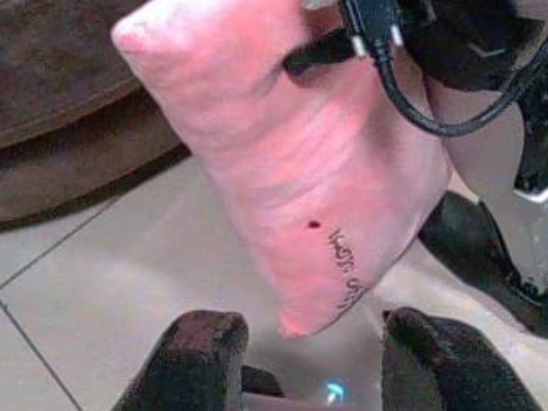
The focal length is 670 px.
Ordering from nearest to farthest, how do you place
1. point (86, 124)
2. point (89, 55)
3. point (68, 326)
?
point (89, 55) < point (86, 124) < point (68, 326)

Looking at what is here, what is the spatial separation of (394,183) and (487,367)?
0.439m

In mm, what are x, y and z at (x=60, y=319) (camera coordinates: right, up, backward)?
(-213, -115, -653)

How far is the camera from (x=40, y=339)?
2.123 ft

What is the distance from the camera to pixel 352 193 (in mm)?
488

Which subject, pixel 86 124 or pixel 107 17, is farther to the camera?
pixel 86 124

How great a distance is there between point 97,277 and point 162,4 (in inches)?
14.90

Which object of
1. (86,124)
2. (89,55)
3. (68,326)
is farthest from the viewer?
(68,326)

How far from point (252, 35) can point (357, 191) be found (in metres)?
0.165

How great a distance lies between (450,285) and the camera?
0.678 metres

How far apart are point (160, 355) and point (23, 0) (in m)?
0.354

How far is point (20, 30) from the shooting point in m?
0.399

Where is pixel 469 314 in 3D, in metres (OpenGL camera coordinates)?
(0.198, -0.112, -0.674)

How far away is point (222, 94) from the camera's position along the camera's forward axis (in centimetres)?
38.7

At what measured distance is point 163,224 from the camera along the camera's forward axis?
0.680m

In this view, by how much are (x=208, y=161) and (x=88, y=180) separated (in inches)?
8.88

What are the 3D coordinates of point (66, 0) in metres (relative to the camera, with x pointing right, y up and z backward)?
(-0.121, 0.118, -0.398)

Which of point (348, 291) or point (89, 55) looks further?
point (348, 291)

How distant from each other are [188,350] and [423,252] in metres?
0.634

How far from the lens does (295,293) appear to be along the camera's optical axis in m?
0.565

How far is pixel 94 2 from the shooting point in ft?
1.343

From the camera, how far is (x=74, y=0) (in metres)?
0.401

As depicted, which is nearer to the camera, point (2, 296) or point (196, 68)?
point (196, 68)
